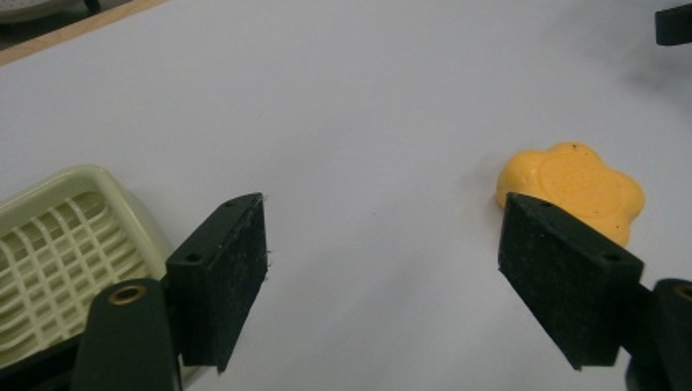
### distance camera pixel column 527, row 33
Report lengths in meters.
Looks like 0.293 meters.

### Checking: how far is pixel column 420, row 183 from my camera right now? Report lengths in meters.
Close to 0.212 meters.

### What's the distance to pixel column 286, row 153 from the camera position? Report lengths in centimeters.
Pixel column 286, row 153 sits about 22.8 centimeters away.

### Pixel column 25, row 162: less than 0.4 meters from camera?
Yes.

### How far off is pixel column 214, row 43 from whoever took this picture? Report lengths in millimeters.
The depth is 299 millimeters.

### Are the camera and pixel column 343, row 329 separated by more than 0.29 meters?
No.

